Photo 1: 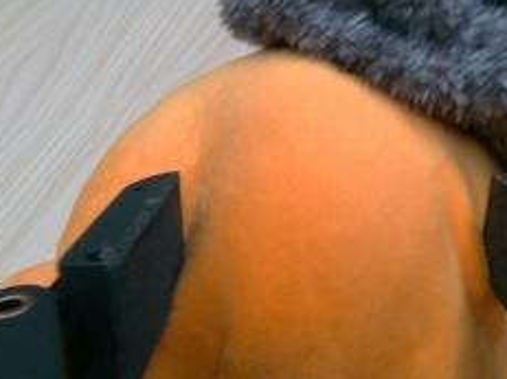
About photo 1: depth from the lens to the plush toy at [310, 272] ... 9.1 cm.
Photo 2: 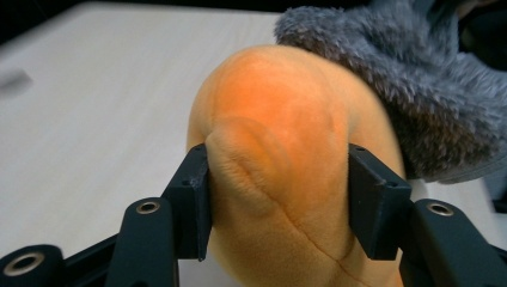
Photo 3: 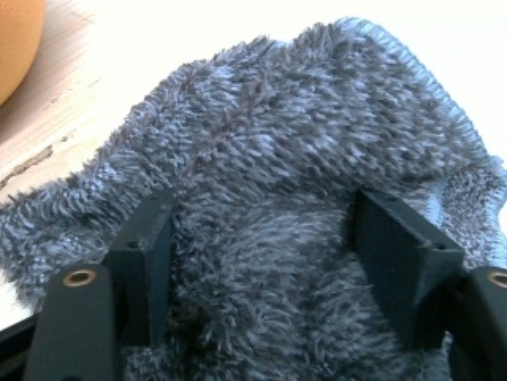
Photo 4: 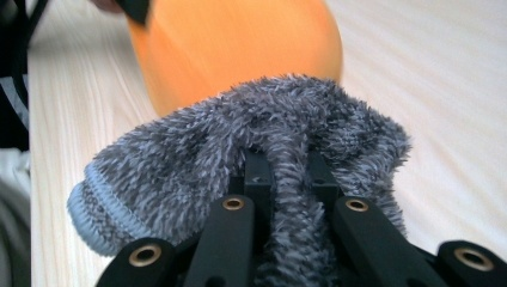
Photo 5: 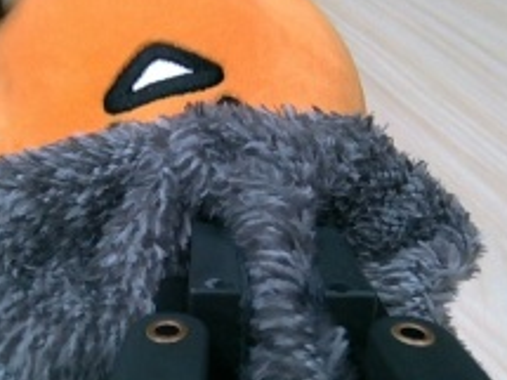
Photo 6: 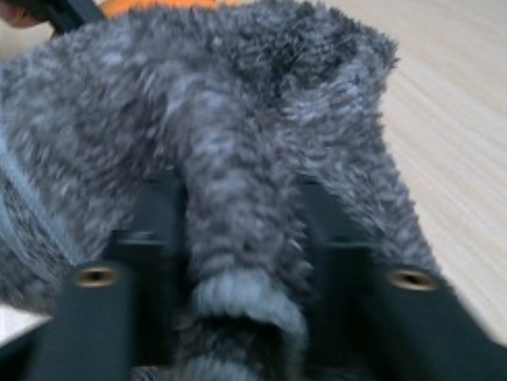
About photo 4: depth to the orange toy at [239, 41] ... 13.6 cm.
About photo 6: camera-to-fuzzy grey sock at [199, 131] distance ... 8.9 cm.
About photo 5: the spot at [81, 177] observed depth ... 8.6 cm.
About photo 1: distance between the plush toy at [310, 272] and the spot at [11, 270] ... 17.3 cm.
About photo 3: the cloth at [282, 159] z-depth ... 9.0 cm.
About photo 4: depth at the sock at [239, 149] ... 8.2 cm.
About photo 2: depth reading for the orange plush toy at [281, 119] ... 8.5 cm.
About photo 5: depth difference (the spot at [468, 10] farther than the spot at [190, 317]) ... 28.5 cm.
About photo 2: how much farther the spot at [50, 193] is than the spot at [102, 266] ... 14.8 cm.
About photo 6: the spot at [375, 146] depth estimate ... 11.2 cm.
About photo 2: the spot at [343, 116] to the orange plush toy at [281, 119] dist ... 2.5 cm.
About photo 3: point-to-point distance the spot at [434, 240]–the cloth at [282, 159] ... 3.9 cm.
